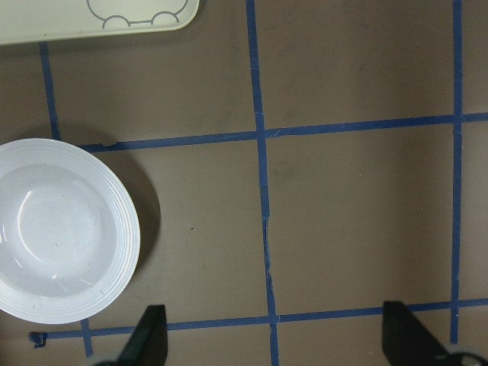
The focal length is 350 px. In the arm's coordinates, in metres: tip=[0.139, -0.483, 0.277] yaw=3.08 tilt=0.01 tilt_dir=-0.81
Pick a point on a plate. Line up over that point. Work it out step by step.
Plate: at (70, 236)
Going straight down, the gripper lands at: (257, 210)
Offset right in the image ≈ -0.233 m
Offset up in the image ≈ -0.029 m
Image right, in the arm's axes = (cos(yaw), sin(yaw)) = (cos(3.08), sin(3.08)) = (-0.998, 0.062)
Image up, in the arm's axes = (-sin(yaw), cos(yaw)) = (-0.062, -0.998)
Move = offset right · image right + offset up · image up = -0.233 · (-0.998, 0.062) + (-0.029) · (-0.062, -0.998) = (0.234, 0.014) m
New position = tip + move = (0.139, -0.483) + (0.234, 0.014) = (0.373, -0.469) m
Distance to move = √(0.234² + 0.014²) = 0.234 m
Lined up to begin with (within 0.02 m)? 0.234 ≥ 0.02, so no
